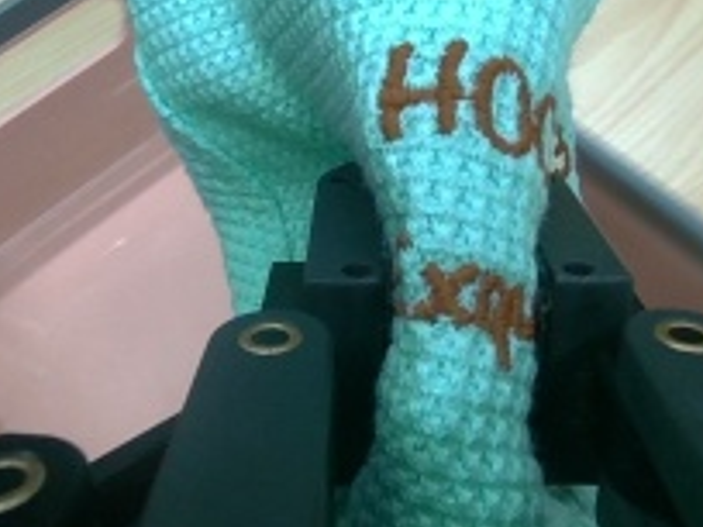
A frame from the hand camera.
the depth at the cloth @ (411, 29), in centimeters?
8.4 cm
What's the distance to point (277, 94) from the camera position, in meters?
0.110 m
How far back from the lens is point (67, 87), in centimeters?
28.8 cm
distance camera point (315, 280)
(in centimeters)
8.1 cm
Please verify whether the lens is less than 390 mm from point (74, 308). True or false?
true
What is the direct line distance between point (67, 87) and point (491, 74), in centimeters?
24.5 cm
